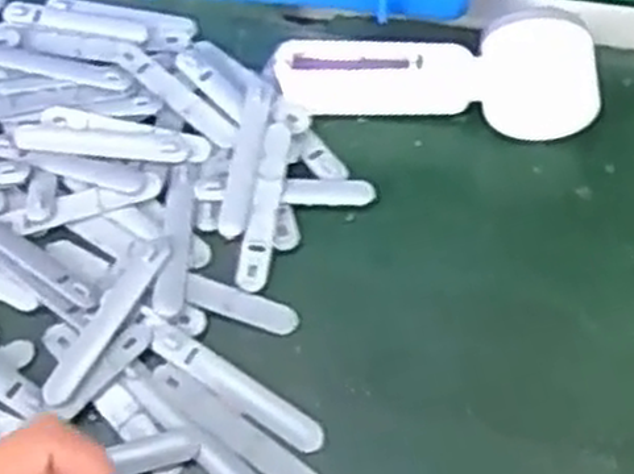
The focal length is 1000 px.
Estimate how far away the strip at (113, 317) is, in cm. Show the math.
Edge pixels: (158, 240), (50, 411)
Real size ≈ 10.3 cm
Apparent size = sqrt((158 - 50)^2 + (411 - 240)^2) = 202 px
Depth = focal length * real size / apparent size = 1000 * 10.3 / 202 = 51.0 cm
